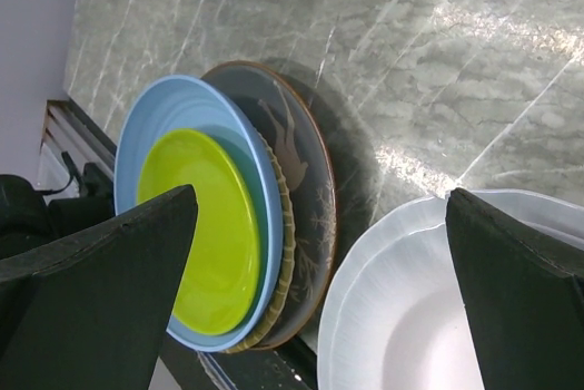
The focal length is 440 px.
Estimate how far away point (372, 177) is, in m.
0.27
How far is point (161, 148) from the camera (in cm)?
33.6
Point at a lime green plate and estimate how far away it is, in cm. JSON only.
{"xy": [219, 280], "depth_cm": 31.8}
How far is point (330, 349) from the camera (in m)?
0.23
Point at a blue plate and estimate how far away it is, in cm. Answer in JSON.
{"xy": [177, 101], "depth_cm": 33.4}
